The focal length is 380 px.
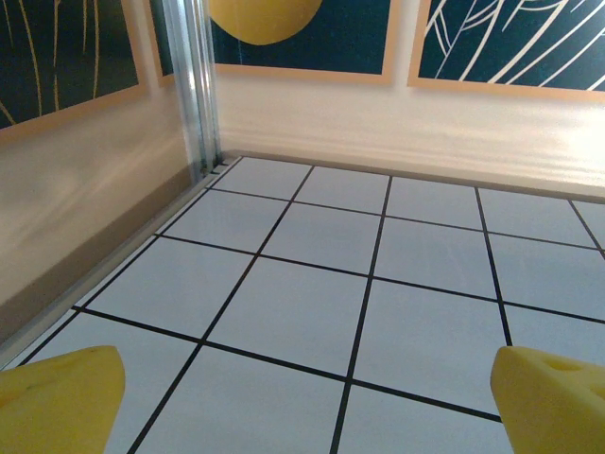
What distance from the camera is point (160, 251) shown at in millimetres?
335

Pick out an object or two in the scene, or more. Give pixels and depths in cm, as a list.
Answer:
- side wall [85,189]: 35.7 cm

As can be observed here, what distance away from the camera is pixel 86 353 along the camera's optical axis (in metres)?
0.084

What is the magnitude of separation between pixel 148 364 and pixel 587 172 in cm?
48.9

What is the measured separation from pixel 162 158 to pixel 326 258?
263 mm

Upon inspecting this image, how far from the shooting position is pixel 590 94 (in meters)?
0.389

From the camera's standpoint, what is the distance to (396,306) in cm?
28.0

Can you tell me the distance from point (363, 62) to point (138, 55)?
251 mm

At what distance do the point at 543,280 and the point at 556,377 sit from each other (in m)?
0.276

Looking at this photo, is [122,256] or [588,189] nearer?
[122,256]

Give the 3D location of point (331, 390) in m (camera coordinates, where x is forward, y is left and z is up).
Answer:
(0.221, -0.018, -0.096)

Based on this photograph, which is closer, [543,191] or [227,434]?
[227,434]

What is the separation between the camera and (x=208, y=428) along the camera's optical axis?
20.1 cm

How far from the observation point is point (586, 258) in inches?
12.99

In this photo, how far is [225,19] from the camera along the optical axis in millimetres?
455

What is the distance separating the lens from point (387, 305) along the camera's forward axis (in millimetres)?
281

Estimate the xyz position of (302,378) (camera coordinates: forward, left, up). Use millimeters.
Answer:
(228, -1, -91)

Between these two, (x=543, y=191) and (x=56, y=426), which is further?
(x=543, y=191)
